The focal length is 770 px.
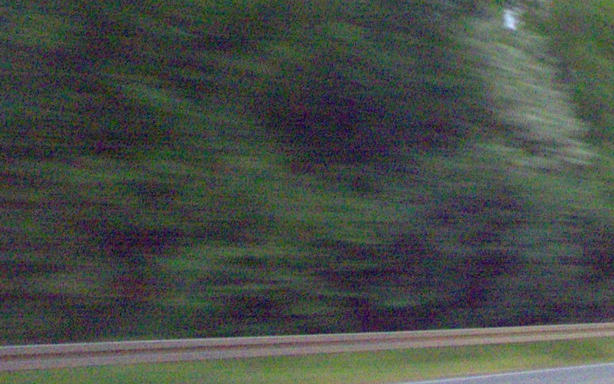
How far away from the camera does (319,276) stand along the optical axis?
26504 mm

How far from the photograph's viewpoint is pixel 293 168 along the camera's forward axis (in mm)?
29185

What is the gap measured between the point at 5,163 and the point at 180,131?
19.8 feet

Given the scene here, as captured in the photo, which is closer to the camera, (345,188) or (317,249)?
(317,249)

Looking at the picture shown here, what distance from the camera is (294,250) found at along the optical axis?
80.4 feet

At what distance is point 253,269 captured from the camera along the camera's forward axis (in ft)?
76.3

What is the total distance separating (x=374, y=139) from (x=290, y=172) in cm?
794

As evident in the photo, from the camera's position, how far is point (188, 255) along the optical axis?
918 inches

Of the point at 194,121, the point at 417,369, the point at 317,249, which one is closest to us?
the point at 417,369

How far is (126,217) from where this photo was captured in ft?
83.1

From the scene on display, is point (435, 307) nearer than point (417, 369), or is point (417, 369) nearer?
point (417, 369)

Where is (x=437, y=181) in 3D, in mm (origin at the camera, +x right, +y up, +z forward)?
(4715, 415, 27746)

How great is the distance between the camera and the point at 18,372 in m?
10.7

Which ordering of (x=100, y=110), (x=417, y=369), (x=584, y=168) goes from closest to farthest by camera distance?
(x=417, y=369) < (x=100, y=110) < (x=584, y=168)

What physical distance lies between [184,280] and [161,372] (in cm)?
1132

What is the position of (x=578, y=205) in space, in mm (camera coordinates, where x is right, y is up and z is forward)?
(9461, -375, 25823)

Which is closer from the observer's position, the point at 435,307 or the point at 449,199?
the point at 449,199

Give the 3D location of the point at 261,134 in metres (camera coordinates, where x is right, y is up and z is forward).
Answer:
(-1.51, 1.91, 28.37)

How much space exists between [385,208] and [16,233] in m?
11.1

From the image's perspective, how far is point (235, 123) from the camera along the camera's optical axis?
2660cm

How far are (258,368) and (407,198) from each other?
48.0 ft

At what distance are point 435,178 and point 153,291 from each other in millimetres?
10398

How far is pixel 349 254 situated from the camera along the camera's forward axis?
24.9 meters
